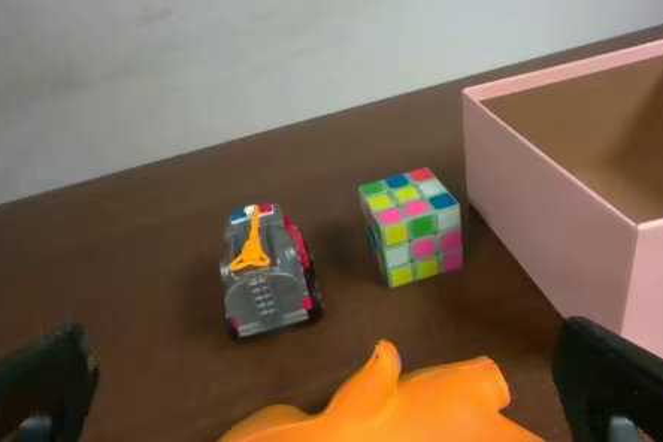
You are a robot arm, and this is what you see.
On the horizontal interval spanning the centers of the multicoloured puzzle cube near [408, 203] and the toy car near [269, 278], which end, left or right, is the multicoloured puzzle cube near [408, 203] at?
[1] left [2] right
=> 2
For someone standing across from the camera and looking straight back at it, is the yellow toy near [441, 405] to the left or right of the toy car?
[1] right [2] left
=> 2
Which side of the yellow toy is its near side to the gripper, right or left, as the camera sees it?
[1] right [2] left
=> 2
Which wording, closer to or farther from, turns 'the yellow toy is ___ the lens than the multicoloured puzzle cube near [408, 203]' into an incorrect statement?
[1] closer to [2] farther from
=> 2
